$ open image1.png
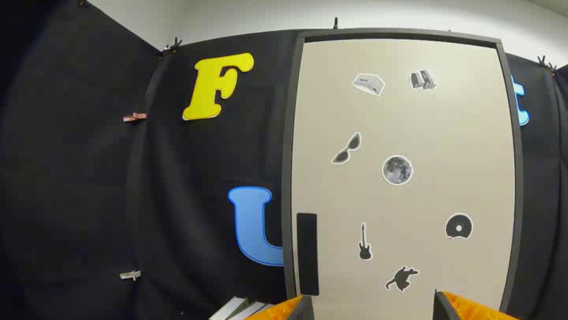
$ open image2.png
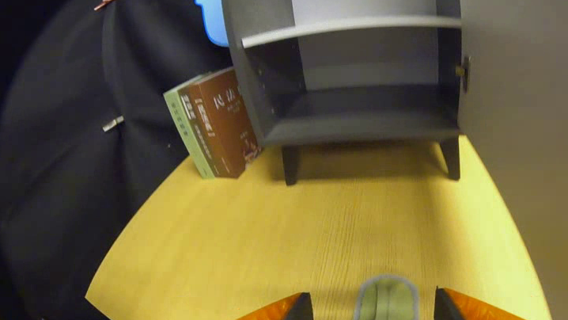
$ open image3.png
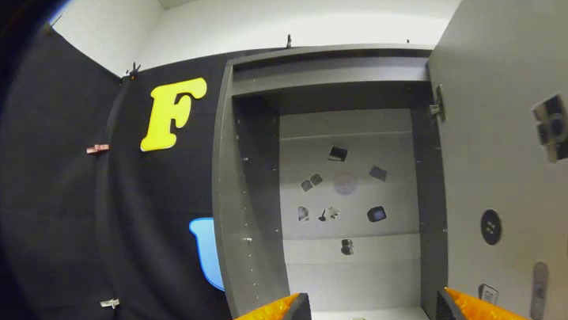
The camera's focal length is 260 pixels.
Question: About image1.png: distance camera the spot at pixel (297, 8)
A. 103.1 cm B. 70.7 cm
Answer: A.

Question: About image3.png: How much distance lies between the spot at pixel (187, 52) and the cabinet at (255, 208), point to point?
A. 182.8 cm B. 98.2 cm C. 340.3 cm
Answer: B.

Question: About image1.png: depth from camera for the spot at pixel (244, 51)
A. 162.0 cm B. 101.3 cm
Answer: B.

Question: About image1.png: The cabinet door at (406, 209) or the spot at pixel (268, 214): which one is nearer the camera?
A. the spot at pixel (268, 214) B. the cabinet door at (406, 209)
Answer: B.

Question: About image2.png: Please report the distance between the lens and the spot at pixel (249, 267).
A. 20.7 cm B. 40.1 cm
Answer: B.

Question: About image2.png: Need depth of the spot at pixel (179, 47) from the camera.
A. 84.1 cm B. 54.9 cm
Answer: A.

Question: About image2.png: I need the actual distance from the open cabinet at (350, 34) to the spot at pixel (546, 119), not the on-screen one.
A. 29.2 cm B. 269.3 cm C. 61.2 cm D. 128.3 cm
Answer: C.

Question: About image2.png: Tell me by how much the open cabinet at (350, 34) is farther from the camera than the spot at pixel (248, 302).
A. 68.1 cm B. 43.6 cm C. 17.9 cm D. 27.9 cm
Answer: D.

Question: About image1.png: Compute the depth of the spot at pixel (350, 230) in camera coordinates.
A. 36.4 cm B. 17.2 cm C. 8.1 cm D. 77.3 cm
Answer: A.

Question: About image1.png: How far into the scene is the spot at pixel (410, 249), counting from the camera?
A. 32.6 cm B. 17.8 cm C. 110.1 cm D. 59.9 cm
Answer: A.

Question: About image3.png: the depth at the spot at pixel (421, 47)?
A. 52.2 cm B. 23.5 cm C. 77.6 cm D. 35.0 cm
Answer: D.

